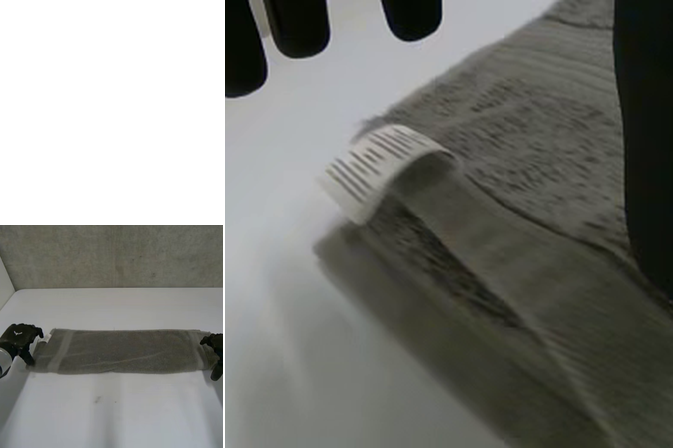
distance from camera to the white label located at 380,164? Tell me briefly.
Answer:
225 millimeters from the camera.
Looking at this photo, is the point at 472,190 or the point at 631,435 farther from where the picture was taken? Answer in a sentence.
Answer:
The point at 472,190 is deeper.
Which sits in front relative to the camera, the point at 237,385 or the point at 492,353? Answer in a sentence.
Answer:
It looks like the point at 492,353 is nearer.
How far does the point at 284,128 lie from the point of view of this shot? Answer in a sentence.
Answer:
The depth is 375 millimeters.
I need the actual distance from the point at 351,307 to the white label located at 380,164, not the on-screen one. Tell me briefly.
Answer:
49 millimeters or so.
As seen in the photo, which lies farther from the camera: the point at 351,307 or the point at 388,424? Tell me briefly.
Answer:
Looks like the point at 351,307.
